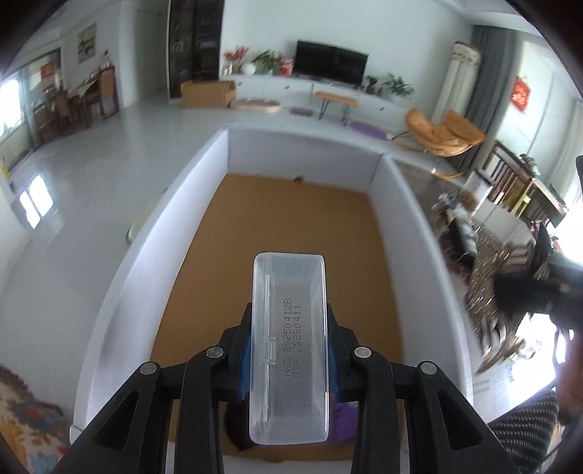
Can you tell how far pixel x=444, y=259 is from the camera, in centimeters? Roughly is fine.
approximately 37cm

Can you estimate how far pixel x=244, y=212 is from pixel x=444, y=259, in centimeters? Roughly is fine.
approximately 40cm

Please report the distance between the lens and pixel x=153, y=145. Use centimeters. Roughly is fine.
approximately 169cm

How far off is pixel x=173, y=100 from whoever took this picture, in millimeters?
approximately 2477mm

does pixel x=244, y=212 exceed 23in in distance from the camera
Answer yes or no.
no

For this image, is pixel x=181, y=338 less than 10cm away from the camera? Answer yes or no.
no

